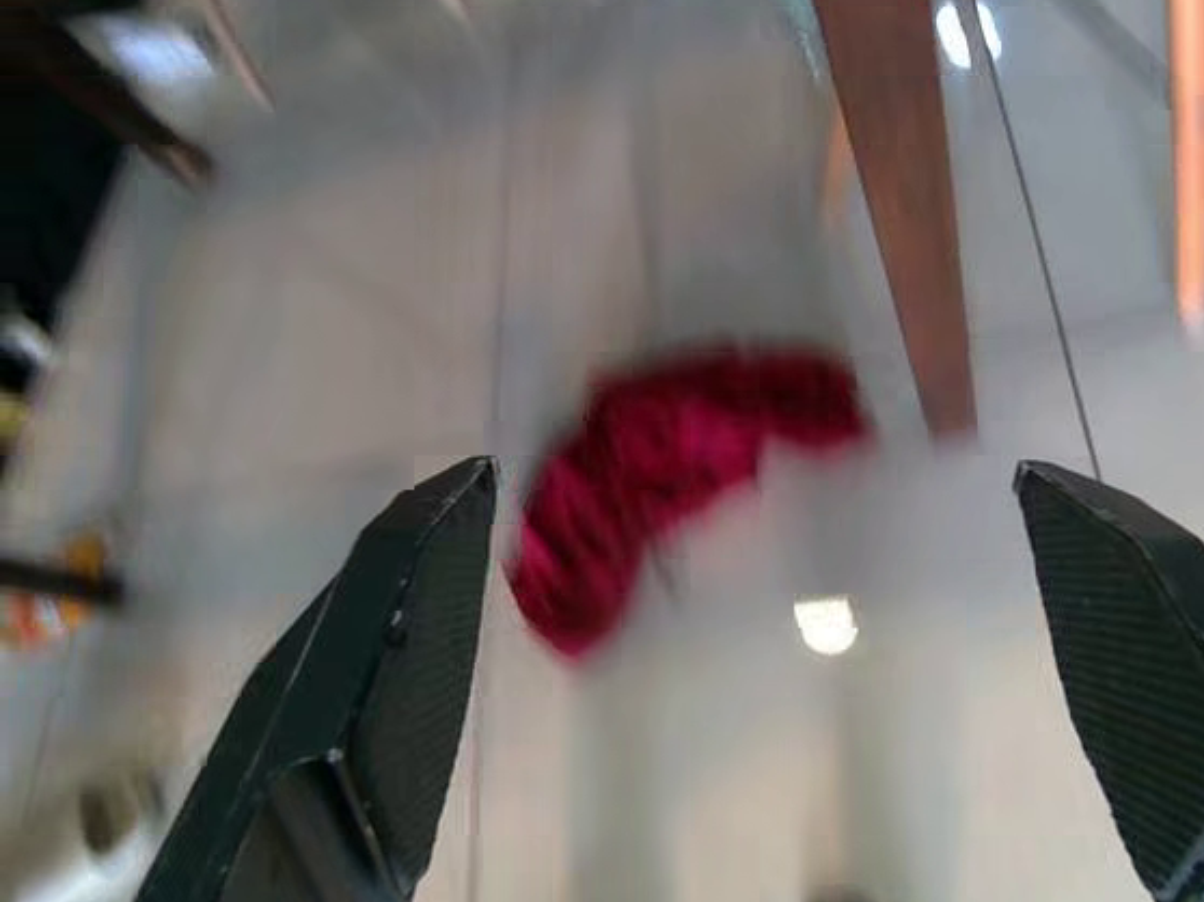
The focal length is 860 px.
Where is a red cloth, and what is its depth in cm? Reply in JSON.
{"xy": [678, 430], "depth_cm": 77.9}
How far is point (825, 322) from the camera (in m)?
0.869
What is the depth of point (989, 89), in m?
0.904
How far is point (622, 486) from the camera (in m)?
0.809
